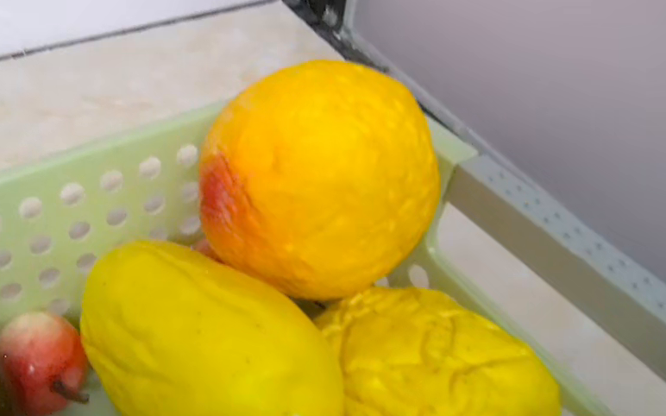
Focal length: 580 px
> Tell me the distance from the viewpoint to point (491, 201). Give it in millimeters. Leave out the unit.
189
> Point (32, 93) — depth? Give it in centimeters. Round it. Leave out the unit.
35
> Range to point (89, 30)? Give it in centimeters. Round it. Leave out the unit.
44
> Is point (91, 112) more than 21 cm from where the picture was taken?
Yes.
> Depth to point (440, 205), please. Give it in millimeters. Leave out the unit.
200
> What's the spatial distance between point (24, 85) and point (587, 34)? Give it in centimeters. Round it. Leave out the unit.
32
